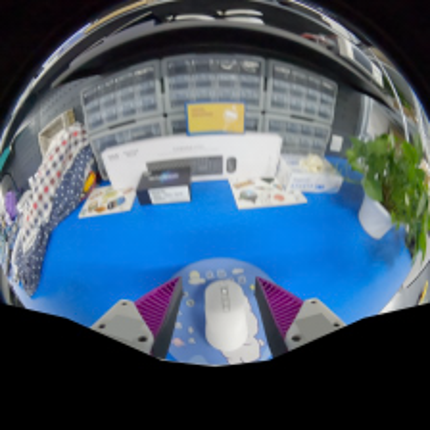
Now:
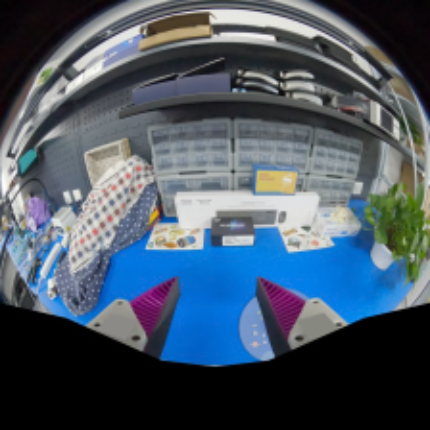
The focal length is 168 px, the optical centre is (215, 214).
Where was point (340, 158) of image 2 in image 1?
[308, 97]
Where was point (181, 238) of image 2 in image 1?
[112, 201]
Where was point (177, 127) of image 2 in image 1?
[105, 81]
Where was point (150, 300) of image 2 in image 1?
on the gripper
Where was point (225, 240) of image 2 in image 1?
[153, 196]
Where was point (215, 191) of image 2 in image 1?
[144, 139]
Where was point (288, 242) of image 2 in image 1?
[240, 196]
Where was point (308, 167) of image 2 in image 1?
[263, 104]
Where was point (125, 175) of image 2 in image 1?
[62, 143]
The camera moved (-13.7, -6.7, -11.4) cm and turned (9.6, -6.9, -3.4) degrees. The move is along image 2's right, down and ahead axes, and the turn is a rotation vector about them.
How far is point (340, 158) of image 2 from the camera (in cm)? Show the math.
Same point in image 1: (308, 97)
Lens distortion: too large to triangulate
Depth ≈ 49.8 cm
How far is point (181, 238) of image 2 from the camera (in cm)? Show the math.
Same point in image 1: (112, 201)
Lens distortion: too large to triangulate
Depth ≈ 59.4 cm
